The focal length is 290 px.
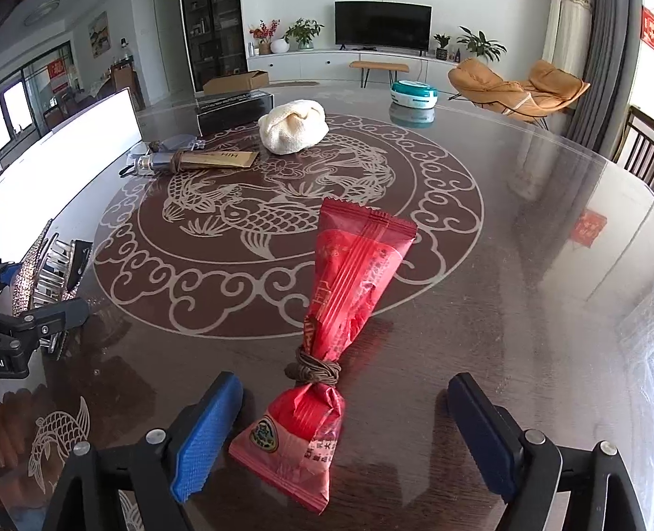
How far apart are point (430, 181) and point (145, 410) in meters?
0.26

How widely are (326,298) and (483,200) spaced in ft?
0.60

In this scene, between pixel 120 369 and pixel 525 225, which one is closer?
pixel 120 369

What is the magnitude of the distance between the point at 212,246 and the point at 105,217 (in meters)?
0.17

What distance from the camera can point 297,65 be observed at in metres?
2.44

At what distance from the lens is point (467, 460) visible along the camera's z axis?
0.294 feet

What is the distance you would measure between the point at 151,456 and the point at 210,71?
386.7 centimetres

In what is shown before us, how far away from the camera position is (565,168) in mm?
283

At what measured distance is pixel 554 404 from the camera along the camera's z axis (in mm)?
99

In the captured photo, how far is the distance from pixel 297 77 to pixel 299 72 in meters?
0.06

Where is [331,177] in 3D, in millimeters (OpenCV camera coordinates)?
(3, -74, 236)

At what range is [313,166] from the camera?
0.25 metres

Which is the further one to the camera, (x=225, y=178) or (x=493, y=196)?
(x=225, y=178)

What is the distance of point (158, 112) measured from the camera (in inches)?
21.54

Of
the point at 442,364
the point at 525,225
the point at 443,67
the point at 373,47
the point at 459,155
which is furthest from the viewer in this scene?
the point at 373,47

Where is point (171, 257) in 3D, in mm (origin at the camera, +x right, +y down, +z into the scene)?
(-107, -8, 181)

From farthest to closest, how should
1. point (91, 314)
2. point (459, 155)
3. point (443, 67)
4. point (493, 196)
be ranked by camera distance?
point (443, 67)
point (459, 155)
point (493, 196)
point (91, 314)

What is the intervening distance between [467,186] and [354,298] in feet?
0.60

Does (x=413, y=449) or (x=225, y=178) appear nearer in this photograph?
(x=413, y=449)

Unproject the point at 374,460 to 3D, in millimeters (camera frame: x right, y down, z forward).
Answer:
(18, 76, 95)

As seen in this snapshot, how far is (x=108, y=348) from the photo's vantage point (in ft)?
0.44

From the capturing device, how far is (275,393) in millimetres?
117

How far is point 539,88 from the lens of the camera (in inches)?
52.74
